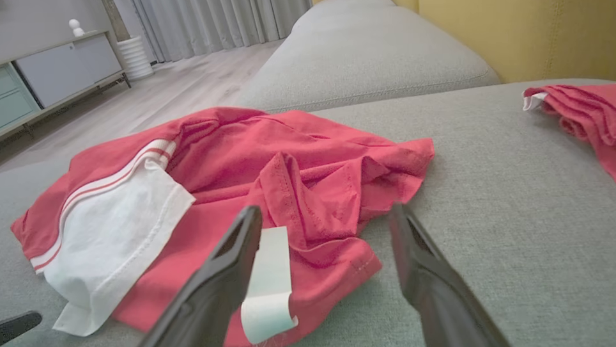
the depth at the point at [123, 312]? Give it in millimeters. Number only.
195

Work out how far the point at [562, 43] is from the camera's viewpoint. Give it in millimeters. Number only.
480

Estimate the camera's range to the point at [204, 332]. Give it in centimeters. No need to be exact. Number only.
7

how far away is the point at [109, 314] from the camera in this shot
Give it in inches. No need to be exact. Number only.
8

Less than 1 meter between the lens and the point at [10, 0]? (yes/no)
No

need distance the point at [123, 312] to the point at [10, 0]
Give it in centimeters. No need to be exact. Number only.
309

